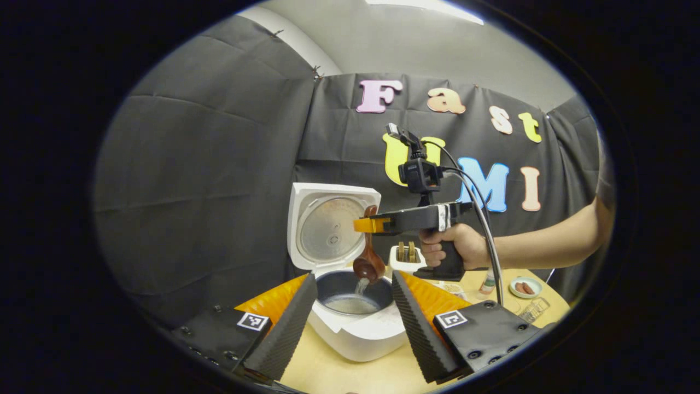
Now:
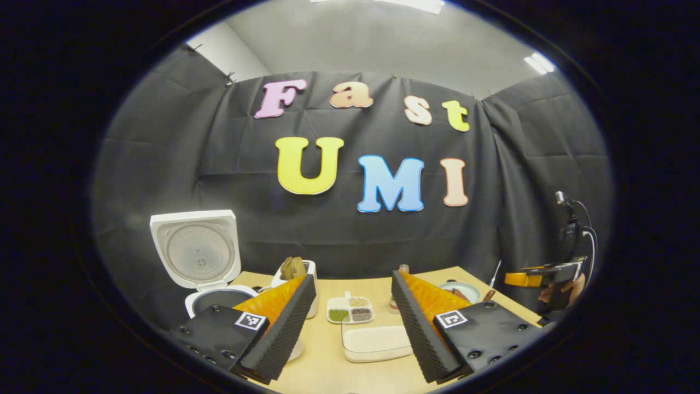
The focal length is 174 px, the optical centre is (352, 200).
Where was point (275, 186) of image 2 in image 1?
[381, 177]
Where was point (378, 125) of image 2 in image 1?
[471, 131]
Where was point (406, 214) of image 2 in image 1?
[492, 214]
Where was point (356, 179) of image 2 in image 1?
[455, 178]
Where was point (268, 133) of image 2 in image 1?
[372, 127]
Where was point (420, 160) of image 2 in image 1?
[506, 165]
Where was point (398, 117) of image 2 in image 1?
[486, 125]
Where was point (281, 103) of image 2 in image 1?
[382, 100]
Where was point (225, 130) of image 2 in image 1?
[324, 120]
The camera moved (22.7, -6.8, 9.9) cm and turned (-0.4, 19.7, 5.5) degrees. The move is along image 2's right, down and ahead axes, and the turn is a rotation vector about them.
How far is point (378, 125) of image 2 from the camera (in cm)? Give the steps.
Match in image 1: (471, 131)
Lens distortion: too large to triangulate
Depth ≈ 88.3 cm
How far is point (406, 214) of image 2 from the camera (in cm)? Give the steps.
Match in image 1: (492, 214)
Lens distortion: too large to triangulate
Depth ≈ 90.8 cm
